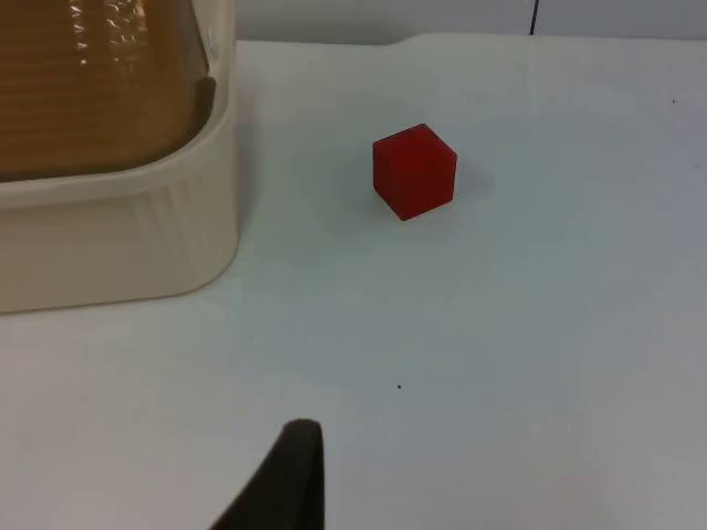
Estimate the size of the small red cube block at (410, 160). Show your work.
Real size ≈ 6.9 cm
Endpoints: (399, 131), (430, 210)
Size in the image = √((430 − 399)² + (210 − 131)²) = 85 px
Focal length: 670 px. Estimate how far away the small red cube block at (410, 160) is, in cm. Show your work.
Distance = focal length × real size / size in the image = 670 × 6.9 / 85 = 54.4 cm
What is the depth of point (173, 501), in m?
0.403
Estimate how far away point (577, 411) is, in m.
0.431
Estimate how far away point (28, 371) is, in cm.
47.1
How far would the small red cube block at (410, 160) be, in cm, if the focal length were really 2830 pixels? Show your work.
Distance = focal length × real size / size in the image = 2830 × 6.9 / 85 = 229.7 cm
